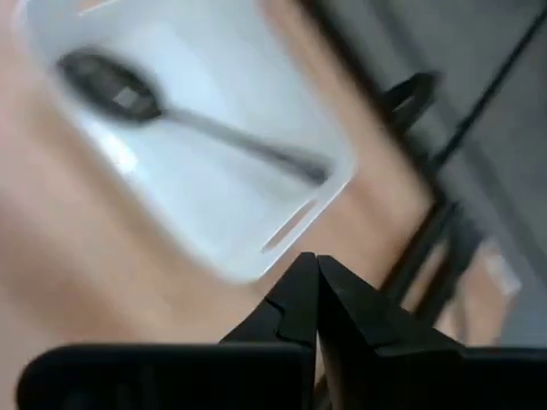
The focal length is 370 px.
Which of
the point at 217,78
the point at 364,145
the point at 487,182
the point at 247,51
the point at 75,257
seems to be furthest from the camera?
the point at 487,182

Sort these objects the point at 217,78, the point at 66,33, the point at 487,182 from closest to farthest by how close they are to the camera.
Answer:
the point at 66,33
the point at 217,78
the point at 487,182

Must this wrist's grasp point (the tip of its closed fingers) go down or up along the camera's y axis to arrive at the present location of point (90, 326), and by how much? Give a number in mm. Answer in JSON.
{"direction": "down", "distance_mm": 63}

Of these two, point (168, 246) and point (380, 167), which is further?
point (380, 167)

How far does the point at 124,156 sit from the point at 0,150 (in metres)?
0.075

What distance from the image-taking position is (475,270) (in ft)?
1.480

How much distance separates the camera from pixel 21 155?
0.814ft

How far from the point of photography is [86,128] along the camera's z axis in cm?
27.0

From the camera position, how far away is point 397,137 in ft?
1.380

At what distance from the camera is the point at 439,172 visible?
1.431 ft

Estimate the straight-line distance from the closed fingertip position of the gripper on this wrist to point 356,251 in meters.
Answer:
0.284

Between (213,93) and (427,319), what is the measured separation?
0.321 meters

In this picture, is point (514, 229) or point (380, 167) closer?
point (380, 167)

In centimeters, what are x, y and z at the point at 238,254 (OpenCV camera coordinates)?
(-2.4, 3.5, 26.2)

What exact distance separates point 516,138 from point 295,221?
2.636m

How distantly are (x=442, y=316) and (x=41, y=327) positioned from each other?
0.386 m

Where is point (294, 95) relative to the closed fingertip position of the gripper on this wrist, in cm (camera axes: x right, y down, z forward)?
(0.3, -10.2, 17.2)

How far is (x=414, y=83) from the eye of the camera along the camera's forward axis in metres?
0.447

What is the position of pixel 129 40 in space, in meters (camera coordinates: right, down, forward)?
(-0.109, -0.125, 0.283)

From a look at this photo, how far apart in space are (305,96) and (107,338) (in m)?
0.223

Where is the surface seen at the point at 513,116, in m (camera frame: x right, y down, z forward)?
(1.573, -0.578, 2.374)

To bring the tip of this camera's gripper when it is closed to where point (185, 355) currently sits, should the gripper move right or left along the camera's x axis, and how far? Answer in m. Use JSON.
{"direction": "left", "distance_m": 0.022}

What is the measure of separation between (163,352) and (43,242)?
25.5cm

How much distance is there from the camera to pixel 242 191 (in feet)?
1.046

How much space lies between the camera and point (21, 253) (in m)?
0.240

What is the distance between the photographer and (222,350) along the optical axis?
0.036 m

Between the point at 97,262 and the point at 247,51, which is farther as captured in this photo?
the point at 247,51
